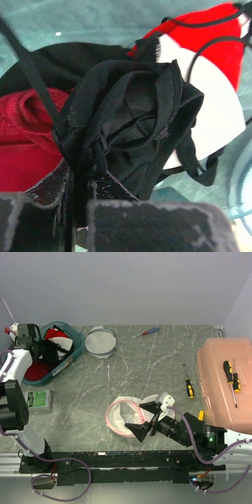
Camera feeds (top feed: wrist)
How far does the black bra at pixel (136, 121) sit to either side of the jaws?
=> right: 31 millimetres
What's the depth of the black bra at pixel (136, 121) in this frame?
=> ~137 millimetres
